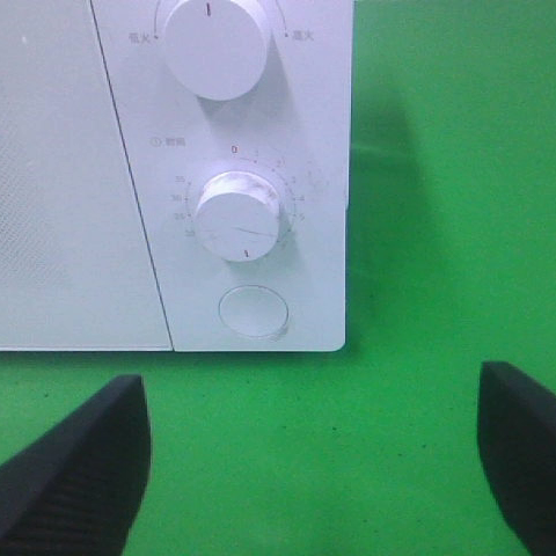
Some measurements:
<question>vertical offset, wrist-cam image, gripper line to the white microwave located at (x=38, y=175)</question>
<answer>up by 1.5 centimeters</answer>
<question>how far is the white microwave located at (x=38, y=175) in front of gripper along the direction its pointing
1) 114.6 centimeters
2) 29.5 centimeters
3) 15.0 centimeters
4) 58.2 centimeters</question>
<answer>3</answer>
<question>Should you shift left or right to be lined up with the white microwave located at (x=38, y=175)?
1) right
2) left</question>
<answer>2</answer>
